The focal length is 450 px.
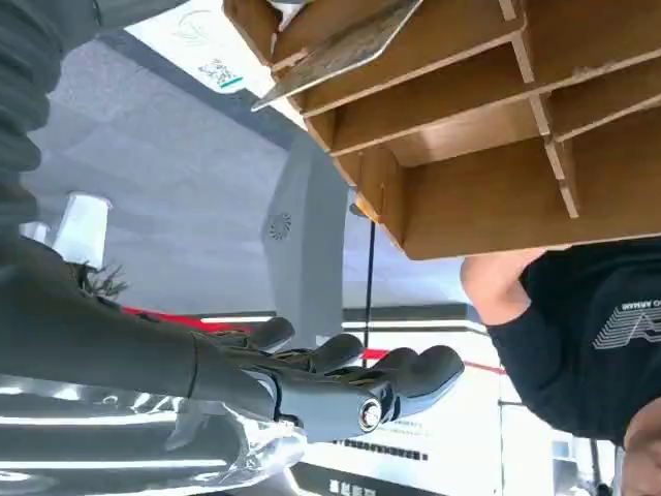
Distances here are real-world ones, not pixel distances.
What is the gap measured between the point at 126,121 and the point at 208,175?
53.5 cm

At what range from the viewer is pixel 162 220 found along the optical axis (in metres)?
3.05

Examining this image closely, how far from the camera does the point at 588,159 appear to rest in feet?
0.73

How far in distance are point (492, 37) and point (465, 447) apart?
4.94 m

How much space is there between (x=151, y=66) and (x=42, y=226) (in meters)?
2.21

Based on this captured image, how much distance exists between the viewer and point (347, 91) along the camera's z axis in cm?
20.1

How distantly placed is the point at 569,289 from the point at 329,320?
705 mm

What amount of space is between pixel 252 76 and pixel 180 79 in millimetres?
1454

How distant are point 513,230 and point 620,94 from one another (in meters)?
0.08

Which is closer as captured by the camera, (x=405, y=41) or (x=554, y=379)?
(x=405, y=41)

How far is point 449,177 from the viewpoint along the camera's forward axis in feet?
0.88

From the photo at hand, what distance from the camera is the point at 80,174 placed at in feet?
7.80

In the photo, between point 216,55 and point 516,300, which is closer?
point 216,55

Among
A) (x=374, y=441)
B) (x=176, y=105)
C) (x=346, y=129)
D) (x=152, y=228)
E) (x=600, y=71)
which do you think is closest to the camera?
(x=600, y=71)

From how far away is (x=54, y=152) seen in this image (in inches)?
84.60

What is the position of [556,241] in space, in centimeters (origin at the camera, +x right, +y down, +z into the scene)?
(11.2, -0.3, 22.1)

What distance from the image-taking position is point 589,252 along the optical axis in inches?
32.33

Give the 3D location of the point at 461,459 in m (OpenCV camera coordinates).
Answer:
(1.310, 2.122, 4.437)

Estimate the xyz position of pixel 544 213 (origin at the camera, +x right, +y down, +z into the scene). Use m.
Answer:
(0.110, -0.018, 0.228)

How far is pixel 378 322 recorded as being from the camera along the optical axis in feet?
17.09

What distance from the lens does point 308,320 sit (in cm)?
128.3

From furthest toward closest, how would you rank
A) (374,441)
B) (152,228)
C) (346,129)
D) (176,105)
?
(374,441) > (152,228) > (176,105) > (346,129)

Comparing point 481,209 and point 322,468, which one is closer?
point 481,209
